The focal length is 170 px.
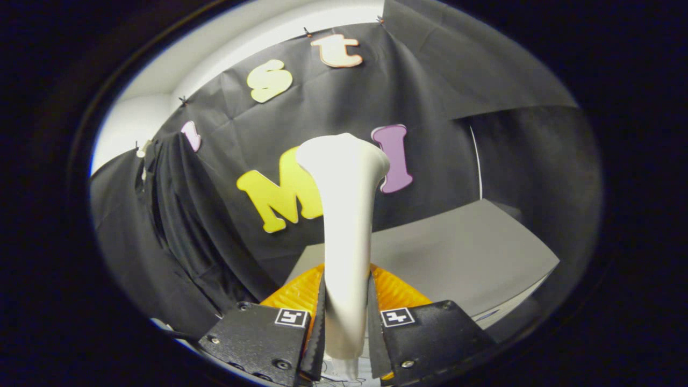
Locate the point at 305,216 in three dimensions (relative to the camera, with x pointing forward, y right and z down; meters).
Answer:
(0.675, -0.176, 0.098)

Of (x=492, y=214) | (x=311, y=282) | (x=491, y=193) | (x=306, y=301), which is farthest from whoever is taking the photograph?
(x=491, y=193)

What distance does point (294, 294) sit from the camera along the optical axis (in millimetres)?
86

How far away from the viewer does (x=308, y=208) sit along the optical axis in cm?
66.6

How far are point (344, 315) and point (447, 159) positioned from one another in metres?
0.659

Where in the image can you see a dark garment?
[177, 215]

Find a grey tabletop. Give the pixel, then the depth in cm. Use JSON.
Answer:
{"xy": [457, 258], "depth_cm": 23.0}

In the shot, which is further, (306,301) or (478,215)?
(478,215)

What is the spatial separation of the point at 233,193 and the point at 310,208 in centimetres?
38.0

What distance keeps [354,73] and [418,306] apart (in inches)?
28.95

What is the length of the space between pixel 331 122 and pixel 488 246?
0.615m

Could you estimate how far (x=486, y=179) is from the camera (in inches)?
20.57

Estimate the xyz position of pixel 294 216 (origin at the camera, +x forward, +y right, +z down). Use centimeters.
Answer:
(67.6, -22.2, 9.6)

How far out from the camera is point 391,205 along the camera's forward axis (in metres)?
0.657

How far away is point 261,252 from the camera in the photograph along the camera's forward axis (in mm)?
737

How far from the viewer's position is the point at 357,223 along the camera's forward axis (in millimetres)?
123

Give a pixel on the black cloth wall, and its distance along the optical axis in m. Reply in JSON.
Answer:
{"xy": [429, 107], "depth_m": 0.505}

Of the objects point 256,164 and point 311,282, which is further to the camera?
point 256,164

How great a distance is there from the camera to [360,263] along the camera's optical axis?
113mm

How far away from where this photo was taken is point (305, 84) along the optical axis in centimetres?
52.1
